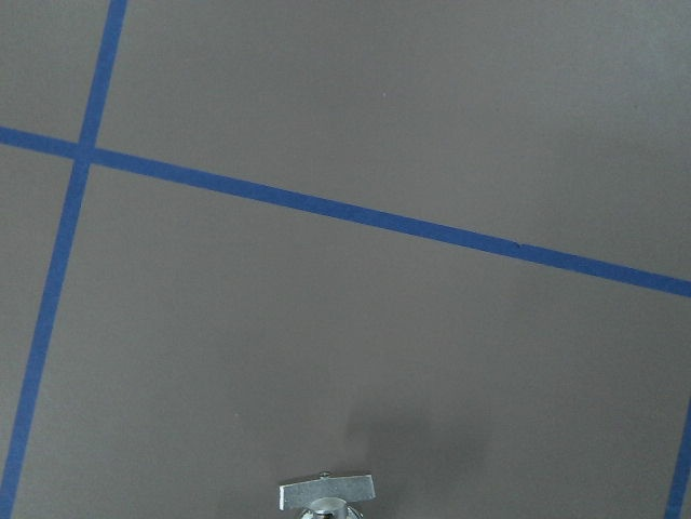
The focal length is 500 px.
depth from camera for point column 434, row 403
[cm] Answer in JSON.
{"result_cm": 31}
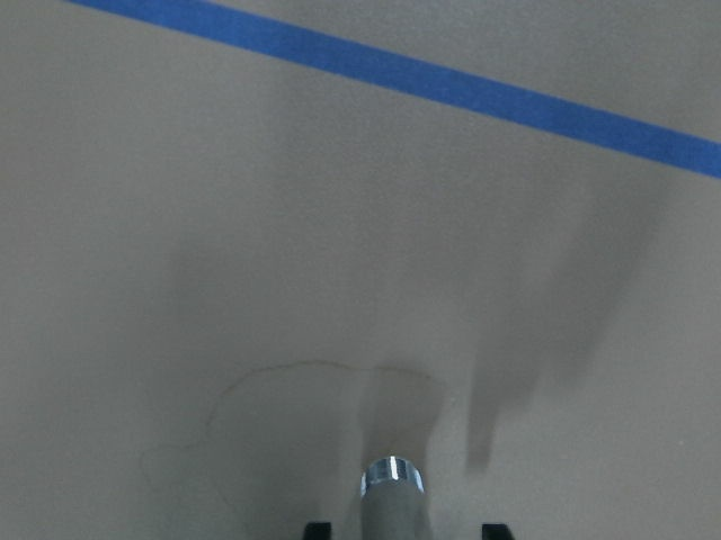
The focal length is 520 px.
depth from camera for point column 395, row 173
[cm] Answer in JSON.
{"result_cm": 16}
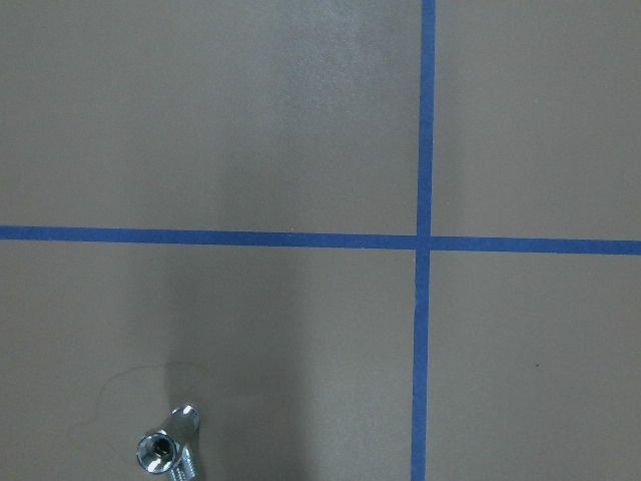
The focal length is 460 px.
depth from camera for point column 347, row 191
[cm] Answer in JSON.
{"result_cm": 33}
